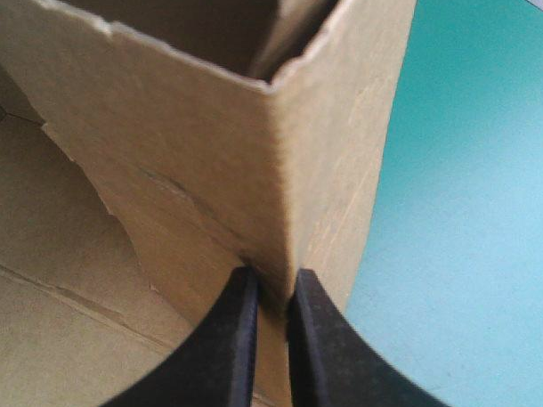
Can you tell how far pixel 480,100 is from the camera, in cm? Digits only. 34.9
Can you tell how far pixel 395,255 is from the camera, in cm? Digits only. 29.0
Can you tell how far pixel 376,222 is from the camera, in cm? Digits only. 30.0
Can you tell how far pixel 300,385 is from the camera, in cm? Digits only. 8.8
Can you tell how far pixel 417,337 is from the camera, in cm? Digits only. 26.7
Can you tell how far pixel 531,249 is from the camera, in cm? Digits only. 29.3
